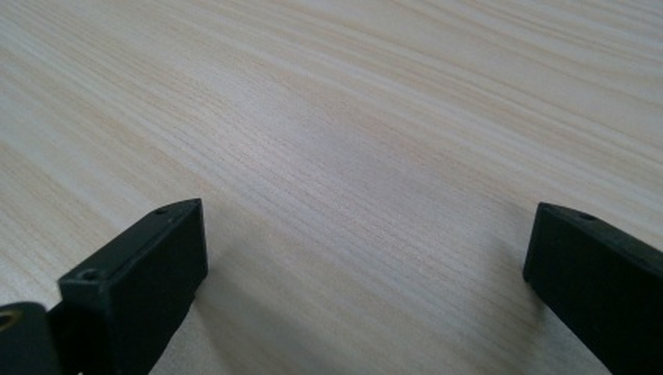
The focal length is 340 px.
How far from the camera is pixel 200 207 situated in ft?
0.251

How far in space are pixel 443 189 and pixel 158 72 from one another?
11.8 cm

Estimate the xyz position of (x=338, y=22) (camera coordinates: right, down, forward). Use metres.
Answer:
(0.003, -0.071, 0.147)

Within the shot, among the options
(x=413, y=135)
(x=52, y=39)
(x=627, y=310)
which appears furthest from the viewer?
(x=52, y=39)

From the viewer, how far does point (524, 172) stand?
0.114m

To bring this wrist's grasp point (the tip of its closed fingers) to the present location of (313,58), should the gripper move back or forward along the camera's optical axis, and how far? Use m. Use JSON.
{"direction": "forward", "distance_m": 0.025}

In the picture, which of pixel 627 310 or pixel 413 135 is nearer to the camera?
pixel 627 310

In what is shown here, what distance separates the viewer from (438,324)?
93 millimetres

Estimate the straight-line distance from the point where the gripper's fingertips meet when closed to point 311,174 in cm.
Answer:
1.9

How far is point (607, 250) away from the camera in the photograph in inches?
2.53

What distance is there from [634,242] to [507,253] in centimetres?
3.9

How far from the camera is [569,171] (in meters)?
0.114

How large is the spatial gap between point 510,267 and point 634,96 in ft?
0.293

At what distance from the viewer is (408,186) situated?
11.2cm

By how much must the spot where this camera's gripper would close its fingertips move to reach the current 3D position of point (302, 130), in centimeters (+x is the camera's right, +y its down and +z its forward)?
(-1.9, -2.7, 1.0)

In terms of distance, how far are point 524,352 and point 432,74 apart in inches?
3.93

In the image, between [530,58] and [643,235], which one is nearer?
[643,235]

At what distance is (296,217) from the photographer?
0.108 m

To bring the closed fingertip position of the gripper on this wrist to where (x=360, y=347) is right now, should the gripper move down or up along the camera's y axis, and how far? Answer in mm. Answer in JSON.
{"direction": "down", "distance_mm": 37}

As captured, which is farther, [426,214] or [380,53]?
[380,53]

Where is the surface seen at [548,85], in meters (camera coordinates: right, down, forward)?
(0.084, -0.040, 0.131)

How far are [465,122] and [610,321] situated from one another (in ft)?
0.253

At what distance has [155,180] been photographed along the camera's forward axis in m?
0.114

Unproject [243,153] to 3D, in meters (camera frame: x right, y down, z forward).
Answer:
(-0.030, -0.012, 0.118)

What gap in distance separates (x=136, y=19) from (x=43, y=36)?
0.039 metres

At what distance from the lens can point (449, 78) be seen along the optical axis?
0.133m

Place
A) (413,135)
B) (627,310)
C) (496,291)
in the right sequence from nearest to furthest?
1. (627,310)
2. (496,291)
3. (413,135)
